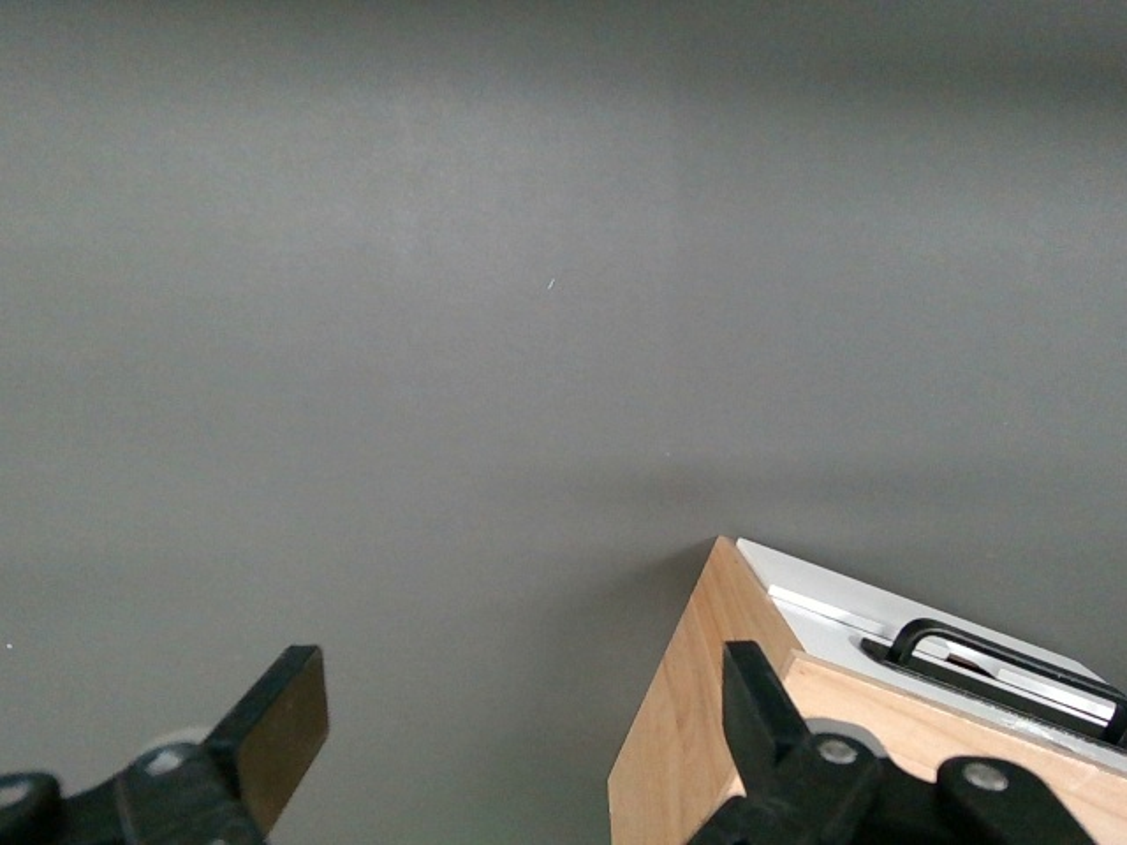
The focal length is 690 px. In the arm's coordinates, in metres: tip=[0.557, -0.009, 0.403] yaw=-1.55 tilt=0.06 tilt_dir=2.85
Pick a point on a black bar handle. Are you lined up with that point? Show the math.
Black bar handle: pixel (918, 629)
Where the gripper would land: (566, 432)
Gap right in the image ≈ 0.225 m
Gap up in the image ≈ -0.108 m
Image right, in the arm's axes = (cos(yaw), sin(yaw)) = (cos(-1.55), sin(-1.55)) = (0.021, -1.000)
Image up, in the arm's axes = (-sin(yaw), cos(yaw)) = (1.000, 0.021)
Move = gap right × image right + gap up × image up = 0.225 × (0.021, -1.000) + (-0.108) × (1.000, 0.021) = (-0.103, -0.227) m
Target = tip + move = (0.557, -0.009) + (-0.103, -0.227) = (0.454, -0.236) m
Length of the move = √((-0.103)² + (-0.227)²) = 0.249 m
Lined up (within 0.02 m)? 0.249 ≥ 0.02, so no
